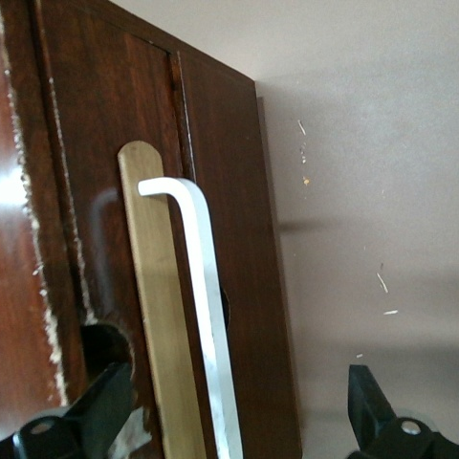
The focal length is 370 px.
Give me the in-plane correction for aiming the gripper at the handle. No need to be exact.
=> Left: 2 cm, up: 8 cm
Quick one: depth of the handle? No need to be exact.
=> 17 cm
